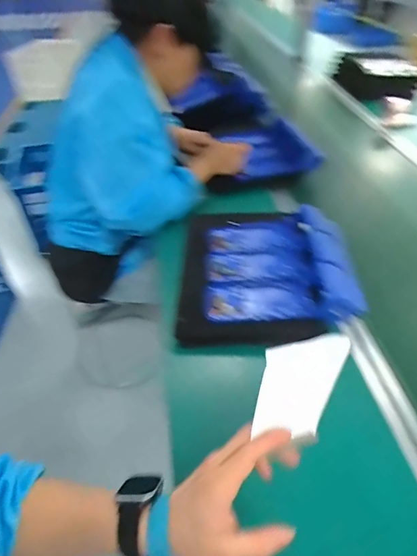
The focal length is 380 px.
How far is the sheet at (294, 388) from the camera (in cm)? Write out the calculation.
Edges: (324, 334), (303, 443)
Real size ≈ 9.9 cm
Apparent size = sqrt((324 - 303)^2 + (443 - 334)^2) = 111 px
Distance = focal length * real size / apparent size = 380 * 9.9 / 111 = 33.9 cm
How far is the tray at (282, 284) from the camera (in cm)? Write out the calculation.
Edges: (177, 306), (366, 306)
Real size ≈ 35.6 cm
Apparent size = 366 - 177 = 189 px
Distance = focal length * real size / apparent size = 380 * 35.6 / 189 = 71.6 cm
